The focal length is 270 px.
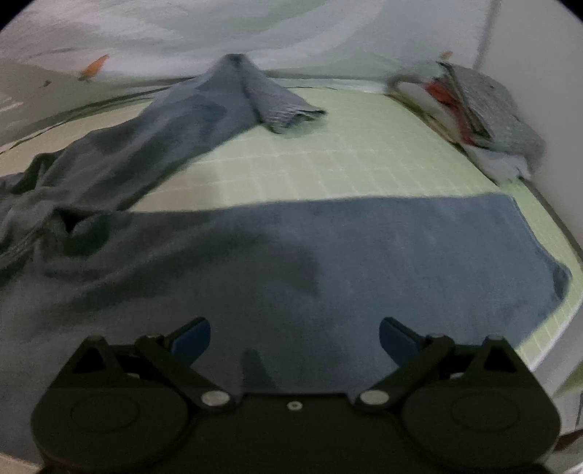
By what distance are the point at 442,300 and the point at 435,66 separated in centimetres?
62.3

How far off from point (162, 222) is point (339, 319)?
19.1 centimetres

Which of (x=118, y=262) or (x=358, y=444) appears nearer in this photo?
(x=358, y=444)

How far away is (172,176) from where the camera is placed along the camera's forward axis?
0.968ft

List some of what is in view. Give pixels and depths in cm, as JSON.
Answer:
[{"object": "jeans", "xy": [277, 263], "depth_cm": 24.2}, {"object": "green grid mat", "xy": [328, 160], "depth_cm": 34.7}, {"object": "light wall", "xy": [291, 33], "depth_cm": 40.9}]

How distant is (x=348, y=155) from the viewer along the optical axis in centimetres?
36.2

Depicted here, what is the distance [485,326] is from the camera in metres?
0.228

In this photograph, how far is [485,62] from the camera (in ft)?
1.559

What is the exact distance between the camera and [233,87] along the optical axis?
385 mm

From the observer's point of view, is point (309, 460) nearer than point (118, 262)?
Yes

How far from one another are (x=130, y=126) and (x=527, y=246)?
2.121 feet

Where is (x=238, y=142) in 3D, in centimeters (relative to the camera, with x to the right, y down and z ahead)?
(-8.2, -15.6, 35.0)

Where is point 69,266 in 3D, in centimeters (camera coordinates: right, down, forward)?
(-22.7, 1.2, 20.1)

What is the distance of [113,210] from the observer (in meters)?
0.244

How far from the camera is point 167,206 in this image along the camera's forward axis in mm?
268

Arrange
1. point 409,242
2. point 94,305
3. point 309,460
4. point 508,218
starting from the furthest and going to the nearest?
1. point 508,218
2. point 409,242
3. point 94,305
4. point 309,460

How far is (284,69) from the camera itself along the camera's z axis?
1.571ft

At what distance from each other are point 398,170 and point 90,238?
400mm
